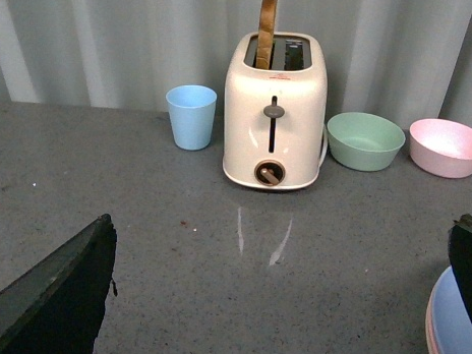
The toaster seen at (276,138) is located 396 mm from the end effector's fingertips.
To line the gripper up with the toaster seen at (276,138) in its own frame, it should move 30 mm to the right and 172 mm down.
